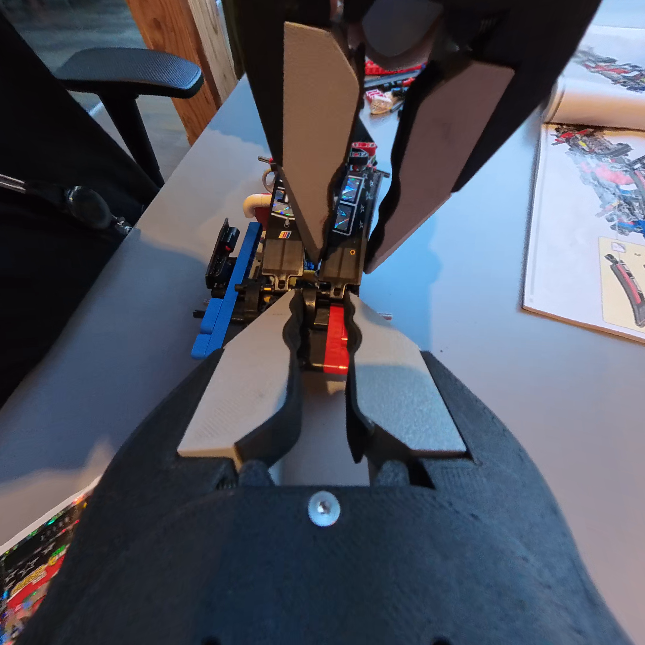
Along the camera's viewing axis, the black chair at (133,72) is 39.5 cm out.
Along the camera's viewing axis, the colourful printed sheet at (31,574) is 14.4 cm out.
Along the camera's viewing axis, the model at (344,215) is 15.6 cm out.
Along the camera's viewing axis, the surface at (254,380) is 8.2 cm out.
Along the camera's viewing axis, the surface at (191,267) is 23.6 cm out.
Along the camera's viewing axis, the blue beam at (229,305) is 15.9 cm out.
